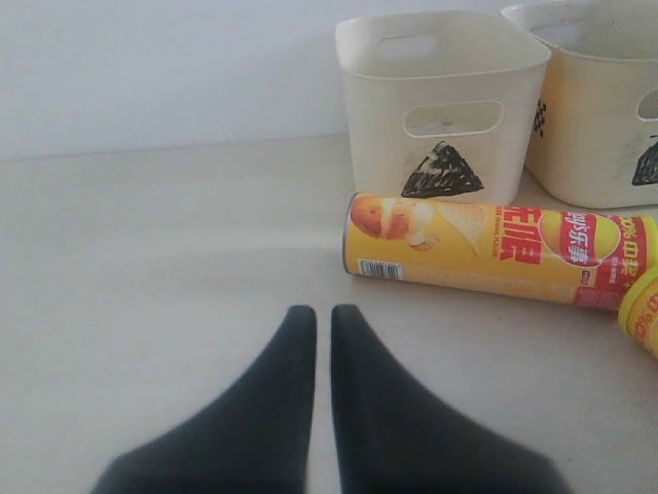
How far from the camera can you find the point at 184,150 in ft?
2.260

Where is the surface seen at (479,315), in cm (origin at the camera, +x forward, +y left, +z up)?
(39.0, -11.7, -7.0)

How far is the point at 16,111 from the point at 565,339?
67.4 cm

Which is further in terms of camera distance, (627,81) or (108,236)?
(108,236)

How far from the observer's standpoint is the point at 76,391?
35.8cm

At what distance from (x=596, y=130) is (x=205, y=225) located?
1.253ft

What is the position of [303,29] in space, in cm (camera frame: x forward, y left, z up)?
(61.6, 2.8, 23.6)

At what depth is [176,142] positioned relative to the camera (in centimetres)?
69.1

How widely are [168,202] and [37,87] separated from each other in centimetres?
24.1

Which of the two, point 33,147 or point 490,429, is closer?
point 490,429

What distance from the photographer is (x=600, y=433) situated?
0.302 meters

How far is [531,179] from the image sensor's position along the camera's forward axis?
555 mm

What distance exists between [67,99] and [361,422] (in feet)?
2.278

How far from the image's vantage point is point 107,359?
38.0cm

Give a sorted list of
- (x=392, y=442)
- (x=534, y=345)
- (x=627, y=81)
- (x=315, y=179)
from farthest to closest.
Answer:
(x=315, y=179)
(x=627, y=81)
(x=534, y=345)
(x=392, y=442)

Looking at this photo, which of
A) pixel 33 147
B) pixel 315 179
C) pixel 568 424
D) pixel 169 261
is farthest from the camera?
pixel 33 147

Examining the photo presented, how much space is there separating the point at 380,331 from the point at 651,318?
175 mm

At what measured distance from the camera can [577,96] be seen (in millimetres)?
448

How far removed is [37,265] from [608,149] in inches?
21.17

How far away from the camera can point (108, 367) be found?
37.3 centimetres

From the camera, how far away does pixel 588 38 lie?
0.607 meters

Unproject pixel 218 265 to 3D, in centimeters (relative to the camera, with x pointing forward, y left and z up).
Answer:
(46.7, 10.0, -3.8)

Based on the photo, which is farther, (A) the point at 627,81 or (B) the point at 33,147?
(B) the point at 33,147
